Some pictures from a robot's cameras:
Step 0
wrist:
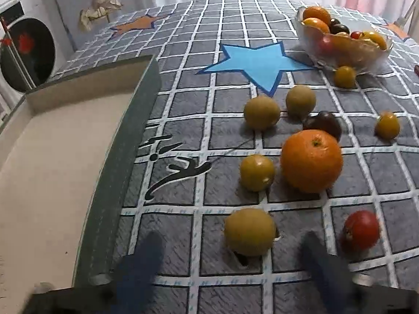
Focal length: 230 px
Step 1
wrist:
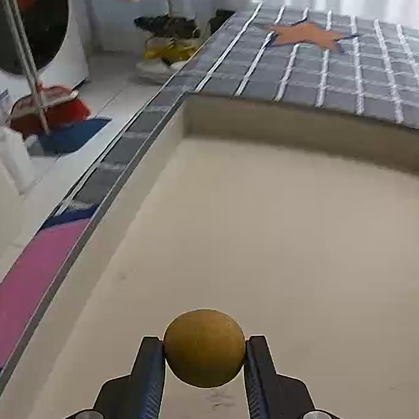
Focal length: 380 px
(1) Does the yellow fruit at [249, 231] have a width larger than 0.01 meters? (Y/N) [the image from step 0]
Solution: Y
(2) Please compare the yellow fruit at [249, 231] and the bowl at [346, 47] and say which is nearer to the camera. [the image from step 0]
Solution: When the yellow fruit at [249, 231] and the bowl at [346, 47] are compared by distance to the camera, the closer is the yellow fruit.
